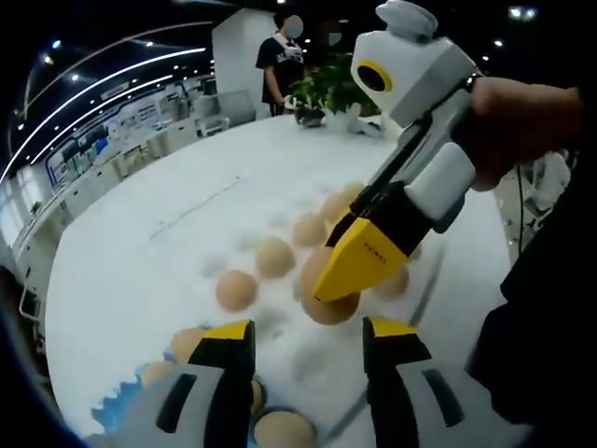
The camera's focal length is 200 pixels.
### delta depth the spot at pixel 239,124 vs the spot at pixel 474,198? Roughly is fine.
around 1.88 m

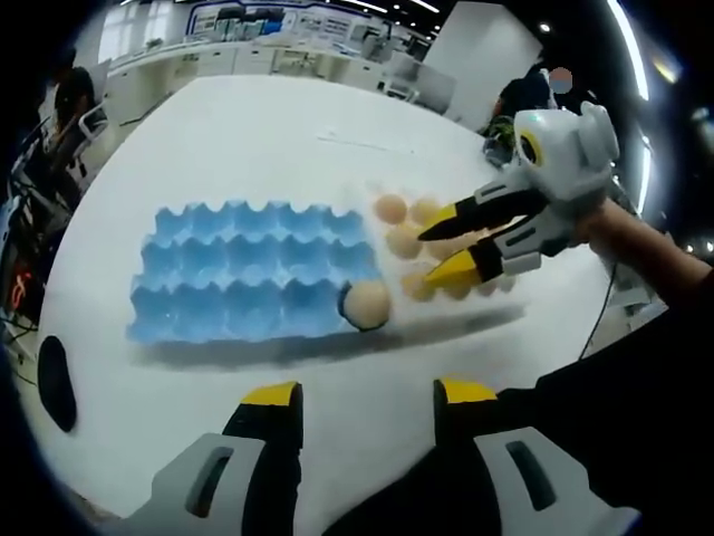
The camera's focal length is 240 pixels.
### delta depth the spot at pixel 360,225 vs the spot at pixel 291,373? Roughly is fine.
around 0.08 m

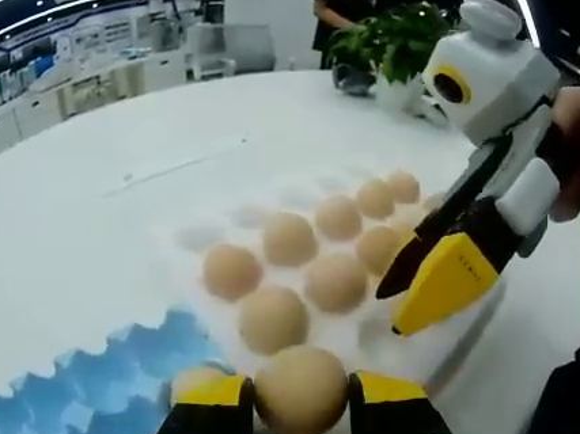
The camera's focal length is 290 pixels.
### delta depth the spot at pixel 243,4 vs the spot at pixel 391,56? Roughly is fine.
around 2.25 m

